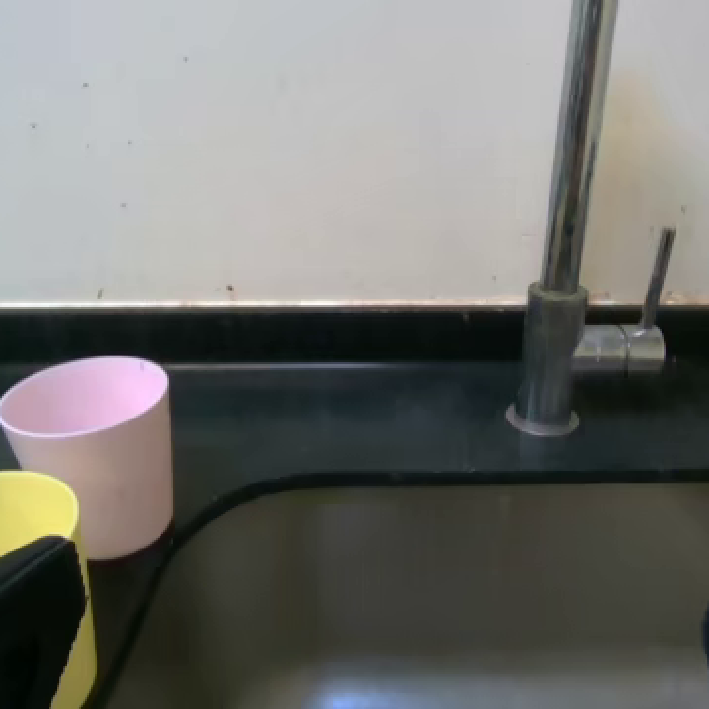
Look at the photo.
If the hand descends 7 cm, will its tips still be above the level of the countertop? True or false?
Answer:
true
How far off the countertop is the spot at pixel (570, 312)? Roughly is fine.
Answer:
9 cm
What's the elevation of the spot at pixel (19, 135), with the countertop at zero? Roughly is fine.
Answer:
17 cm
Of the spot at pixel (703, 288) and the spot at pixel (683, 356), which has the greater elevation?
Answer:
the spot at pixel (703, 288)
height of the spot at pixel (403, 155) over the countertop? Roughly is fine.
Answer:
16 cm
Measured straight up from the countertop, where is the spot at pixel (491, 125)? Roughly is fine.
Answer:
18 cm
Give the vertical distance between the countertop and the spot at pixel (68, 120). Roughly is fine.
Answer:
18 cm
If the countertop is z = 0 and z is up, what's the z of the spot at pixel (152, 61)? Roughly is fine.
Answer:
22 cm
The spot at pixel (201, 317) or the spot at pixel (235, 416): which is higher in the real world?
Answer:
the spot at pixel (201, 317)
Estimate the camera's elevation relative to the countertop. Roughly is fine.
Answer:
25 cm
